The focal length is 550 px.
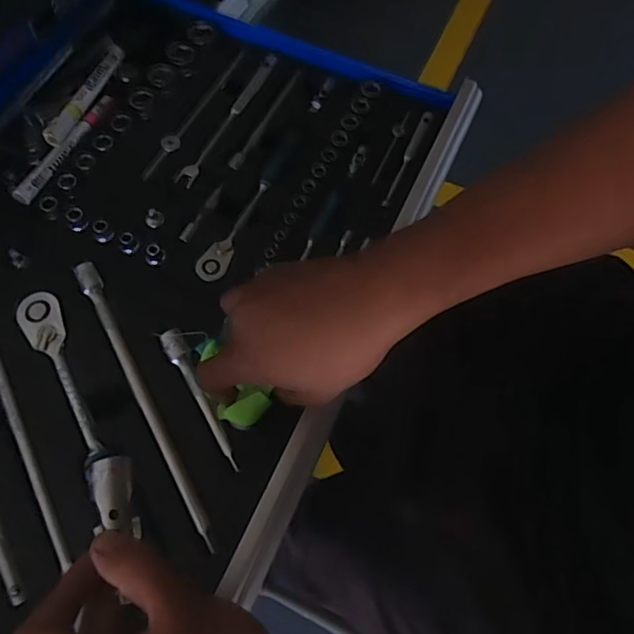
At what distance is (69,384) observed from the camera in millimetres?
400

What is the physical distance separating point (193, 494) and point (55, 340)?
16.0 centimetres

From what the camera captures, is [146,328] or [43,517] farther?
[146,328]

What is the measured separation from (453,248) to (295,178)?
0.219m

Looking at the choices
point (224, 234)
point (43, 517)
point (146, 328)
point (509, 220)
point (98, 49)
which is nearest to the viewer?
point (509, 220)

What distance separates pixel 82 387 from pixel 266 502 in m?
0.166

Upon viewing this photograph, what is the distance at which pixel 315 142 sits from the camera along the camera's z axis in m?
0.506

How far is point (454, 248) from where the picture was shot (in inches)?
12.08

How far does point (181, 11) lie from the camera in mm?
570

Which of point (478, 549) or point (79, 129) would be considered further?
point (79, 129)

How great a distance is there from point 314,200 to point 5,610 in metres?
0.361

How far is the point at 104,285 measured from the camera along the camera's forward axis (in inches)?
17.37

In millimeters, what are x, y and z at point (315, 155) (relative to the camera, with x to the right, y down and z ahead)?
(-2, -148, 499)

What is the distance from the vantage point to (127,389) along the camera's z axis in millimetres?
399

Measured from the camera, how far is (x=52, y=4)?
49.5 cm

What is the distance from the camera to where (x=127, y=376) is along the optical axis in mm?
406

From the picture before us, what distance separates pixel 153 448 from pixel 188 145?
11.13 inches

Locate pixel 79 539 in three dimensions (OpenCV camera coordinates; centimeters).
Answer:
(-14.8, 13.9, 34.1)

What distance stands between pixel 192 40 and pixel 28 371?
1.218ft

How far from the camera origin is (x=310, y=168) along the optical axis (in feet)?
1.606

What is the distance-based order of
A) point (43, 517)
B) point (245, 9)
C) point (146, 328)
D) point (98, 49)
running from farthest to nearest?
point (245, 9) → point (98, 49) → point (146, 328) → point (43, 517)

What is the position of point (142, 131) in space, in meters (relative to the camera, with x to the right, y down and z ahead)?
(-0.160, -0.171, 0.504)

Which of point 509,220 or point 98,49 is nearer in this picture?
point 509,220
